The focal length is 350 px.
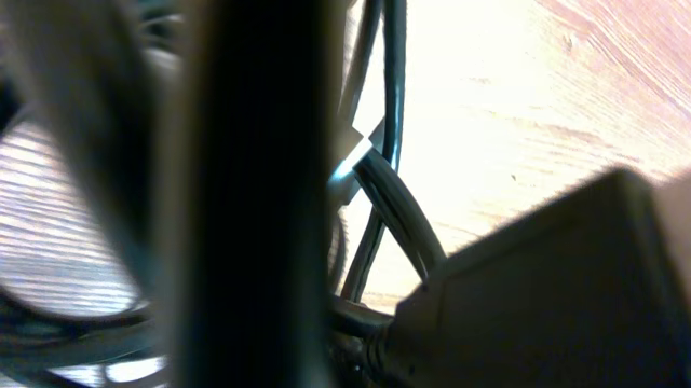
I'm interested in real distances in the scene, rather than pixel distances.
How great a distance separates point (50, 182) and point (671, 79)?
0.619 meters

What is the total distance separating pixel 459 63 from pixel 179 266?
0.250m

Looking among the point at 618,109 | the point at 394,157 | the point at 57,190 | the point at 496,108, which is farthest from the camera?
the point at 618,109

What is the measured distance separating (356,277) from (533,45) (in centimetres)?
26.1

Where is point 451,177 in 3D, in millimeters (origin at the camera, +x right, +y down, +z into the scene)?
(87, -14, 291)

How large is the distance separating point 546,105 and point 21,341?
0.420 meters

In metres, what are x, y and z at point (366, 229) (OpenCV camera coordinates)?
(0.014, 0.025, 0.258)

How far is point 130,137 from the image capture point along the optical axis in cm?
18.6

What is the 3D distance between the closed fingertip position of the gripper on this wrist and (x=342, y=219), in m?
0.154

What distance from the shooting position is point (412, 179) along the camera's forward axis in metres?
0.274

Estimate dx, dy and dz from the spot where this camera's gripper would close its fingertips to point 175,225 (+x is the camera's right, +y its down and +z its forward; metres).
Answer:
(-0.095, -0.016, 0.101)

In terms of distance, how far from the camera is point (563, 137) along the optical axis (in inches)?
13.76

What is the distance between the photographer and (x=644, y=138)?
0.418m

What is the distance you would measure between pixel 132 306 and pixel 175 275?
0.101 ft

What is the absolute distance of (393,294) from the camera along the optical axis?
0.278m

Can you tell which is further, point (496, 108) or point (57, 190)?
point (496, 108)

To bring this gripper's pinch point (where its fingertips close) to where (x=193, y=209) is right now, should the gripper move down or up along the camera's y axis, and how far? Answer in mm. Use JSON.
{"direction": "up", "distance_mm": 25}

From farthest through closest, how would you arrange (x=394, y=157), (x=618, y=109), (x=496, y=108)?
1. (x=618, y=109)
2. (x=496, y=108)
3. (x=394, y=157)

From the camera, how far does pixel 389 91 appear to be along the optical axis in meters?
0.254

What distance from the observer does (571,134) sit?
0.355m

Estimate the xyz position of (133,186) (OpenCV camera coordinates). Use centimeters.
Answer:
(-11.6, -0.4, 18.9)

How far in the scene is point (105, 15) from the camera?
17.4cm

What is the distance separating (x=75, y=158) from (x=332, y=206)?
14.7 centimetres

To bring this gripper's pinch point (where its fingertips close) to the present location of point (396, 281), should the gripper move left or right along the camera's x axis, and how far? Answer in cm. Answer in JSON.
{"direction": "right", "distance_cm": 4.0}

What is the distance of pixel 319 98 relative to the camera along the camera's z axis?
8.97 inches

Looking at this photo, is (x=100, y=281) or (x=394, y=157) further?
(x=394, y=157)

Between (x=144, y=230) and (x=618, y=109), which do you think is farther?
(x=618, y=109)
